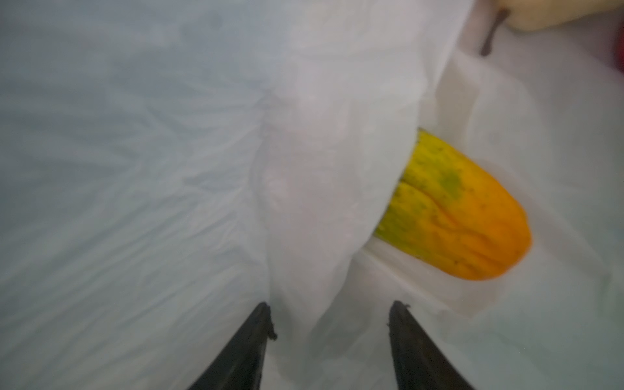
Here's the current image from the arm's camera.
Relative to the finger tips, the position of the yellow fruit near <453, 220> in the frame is higher.
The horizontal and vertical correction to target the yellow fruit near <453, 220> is 5.1 cm to the right and 3.9 cm up.
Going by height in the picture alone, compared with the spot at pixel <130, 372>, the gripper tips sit higher.
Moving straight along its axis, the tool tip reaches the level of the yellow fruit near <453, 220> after 1.1 cm.
